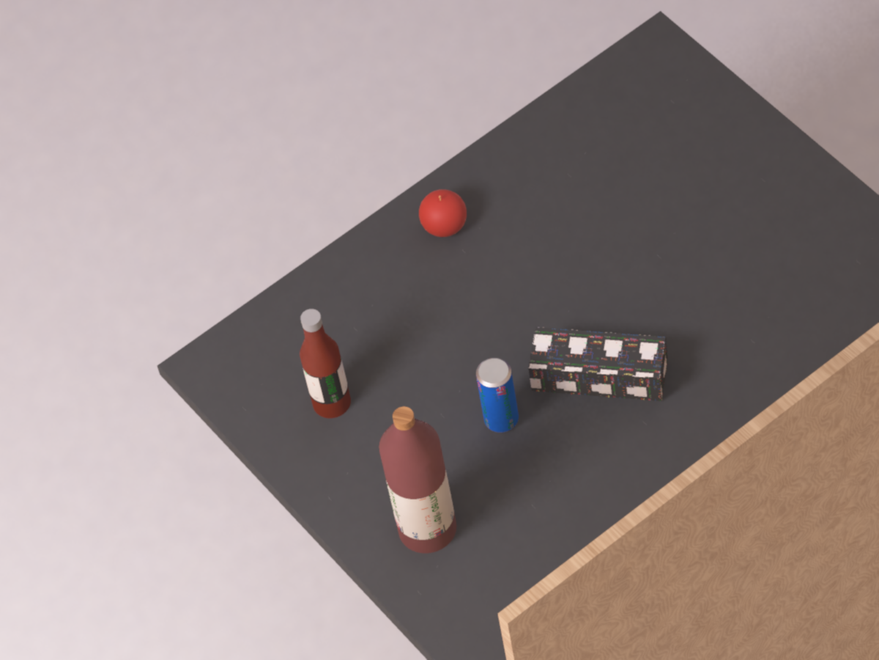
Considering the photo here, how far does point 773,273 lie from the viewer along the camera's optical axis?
477.9cm

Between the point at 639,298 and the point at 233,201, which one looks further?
the point at 233,201

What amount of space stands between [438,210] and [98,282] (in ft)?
3.646

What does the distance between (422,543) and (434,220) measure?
0.575 meters

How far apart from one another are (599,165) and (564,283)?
0.237m

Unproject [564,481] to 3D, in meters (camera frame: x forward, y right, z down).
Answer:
(4.606, 0.188, 0.228)

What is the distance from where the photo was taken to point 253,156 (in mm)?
5871

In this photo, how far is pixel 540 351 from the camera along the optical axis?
183.66 inches

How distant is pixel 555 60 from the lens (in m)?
5.924

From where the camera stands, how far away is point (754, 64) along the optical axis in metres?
5.866

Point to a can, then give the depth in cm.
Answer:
(497, 394), 457.7 cm

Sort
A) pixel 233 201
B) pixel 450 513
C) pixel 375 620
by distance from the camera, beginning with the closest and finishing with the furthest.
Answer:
pixel 450 513 → pixel 375 620 → pixel 233 201

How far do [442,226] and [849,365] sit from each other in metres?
0.918

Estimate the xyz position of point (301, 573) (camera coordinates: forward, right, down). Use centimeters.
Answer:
(533.4, -24.1, 42.5)

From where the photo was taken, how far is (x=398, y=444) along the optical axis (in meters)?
4.353

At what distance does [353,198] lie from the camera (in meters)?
5.788

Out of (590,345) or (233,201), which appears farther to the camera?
(233,201)

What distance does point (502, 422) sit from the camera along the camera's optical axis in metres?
4.638
